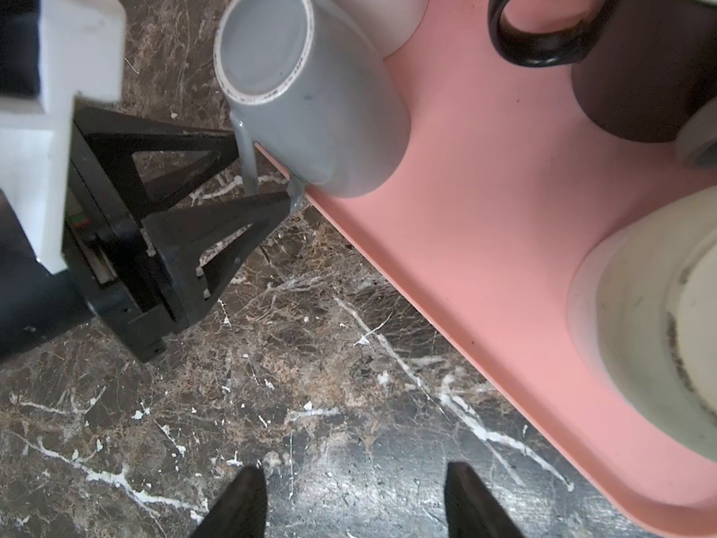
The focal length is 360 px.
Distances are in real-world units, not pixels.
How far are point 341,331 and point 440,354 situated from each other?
6.8 cm

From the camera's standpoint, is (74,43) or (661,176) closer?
(74,43)

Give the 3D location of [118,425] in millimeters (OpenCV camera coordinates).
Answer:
(-223, 136, 329)

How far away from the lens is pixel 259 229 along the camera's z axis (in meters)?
0.20

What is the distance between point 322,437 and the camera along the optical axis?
0.25m

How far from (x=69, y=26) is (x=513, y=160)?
202mm

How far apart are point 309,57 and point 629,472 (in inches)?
9.45

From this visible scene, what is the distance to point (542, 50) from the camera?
0.18m

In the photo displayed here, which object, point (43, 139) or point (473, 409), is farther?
point (473, 409)

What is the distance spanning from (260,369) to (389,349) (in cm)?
10.5

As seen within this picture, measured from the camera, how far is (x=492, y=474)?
20.8 cm

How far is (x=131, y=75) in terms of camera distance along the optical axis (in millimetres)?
342

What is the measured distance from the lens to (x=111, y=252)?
0.474 feet

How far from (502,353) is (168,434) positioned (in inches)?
11.01

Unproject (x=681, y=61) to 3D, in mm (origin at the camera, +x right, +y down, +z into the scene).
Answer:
(115, -69, 130)

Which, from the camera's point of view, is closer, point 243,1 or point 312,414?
point 243,1

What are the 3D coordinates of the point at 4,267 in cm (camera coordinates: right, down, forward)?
(-13.4, 0.0, 13.4)

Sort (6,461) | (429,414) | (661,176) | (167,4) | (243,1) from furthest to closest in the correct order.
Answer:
(6,461), (167,4), (429,414), (661,176), (243,1)

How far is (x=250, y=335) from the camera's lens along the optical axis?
277 millimetres

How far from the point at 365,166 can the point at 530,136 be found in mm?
96

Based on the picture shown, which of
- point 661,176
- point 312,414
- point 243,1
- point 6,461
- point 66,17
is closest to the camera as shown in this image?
point 66,17

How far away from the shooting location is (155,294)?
15.5cm

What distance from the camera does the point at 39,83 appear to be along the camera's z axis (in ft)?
0.33
